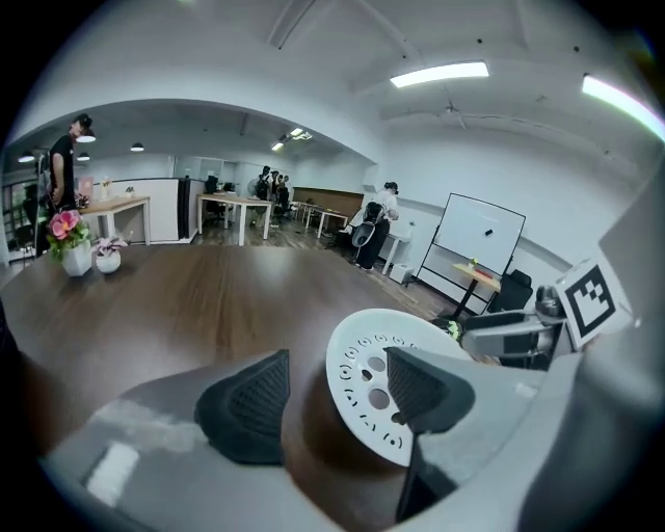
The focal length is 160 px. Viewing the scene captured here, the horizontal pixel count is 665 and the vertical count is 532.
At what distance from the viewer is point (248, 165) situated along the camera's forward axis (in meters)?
4.138

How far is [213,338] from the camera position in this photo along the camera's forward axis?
0.163 metres

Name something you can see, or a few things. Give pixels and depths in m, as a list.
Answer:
- tray [358, 369]: 0.175 m
- whiteboard [480, 234]: 1.800 m

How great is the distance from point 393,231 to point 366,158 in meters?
1.668

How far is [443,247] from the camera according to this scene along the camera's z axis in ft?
7.486

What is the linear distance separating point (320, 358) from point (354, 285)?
24.4cm

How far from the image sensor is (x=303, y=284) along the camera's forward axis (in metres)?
0.351

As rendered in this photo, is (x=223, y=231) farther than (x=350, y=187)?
No

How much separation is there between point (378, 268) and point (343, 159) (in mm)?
3442

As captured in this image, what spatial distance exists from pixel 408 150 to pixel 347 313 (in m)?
3.686

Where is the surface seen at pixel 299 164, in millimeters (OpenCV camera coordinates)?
(-1431, -3937, 5049)

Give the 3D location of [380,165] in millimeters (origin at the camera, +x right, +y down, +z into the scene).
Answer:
(934, -2346, 3037)

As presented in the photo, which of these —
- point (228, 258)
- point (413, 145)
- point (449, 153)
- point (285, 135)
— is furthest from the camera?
point (285, 135)

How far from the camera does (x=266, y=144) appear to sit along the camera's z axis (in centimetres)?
410.0

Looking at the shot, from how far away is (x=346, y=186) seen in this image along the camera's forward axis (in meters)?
4.060

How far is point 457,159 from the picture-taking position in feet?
6.313

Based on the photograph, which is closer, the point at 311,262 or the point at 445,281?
the point at 311,262

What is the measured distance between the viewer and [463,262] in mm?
2129
